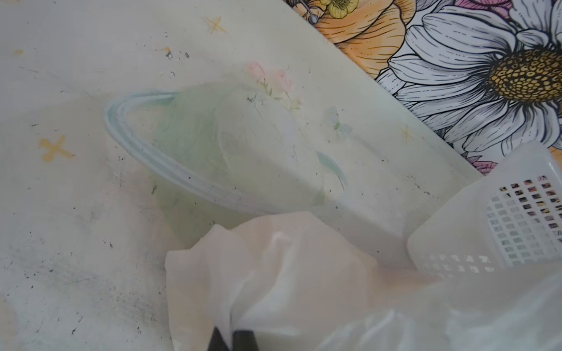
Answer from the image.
Looking from the camera, how much further away is pixel x=415, y=189 than pixel x=56, y=196, in centimetres? Just the number.
Answer: 26.5
Looking from the camera, how much further away is pixel x=76, y=49 than pixel x=61, y=171, in centimetres? Just the number.
Answer: 3.2
Looking from the camera, how much further away is pixel x=503, y=147 than pixel x=216, y=14, in centimetres? Just the number.
Answer: 23.5
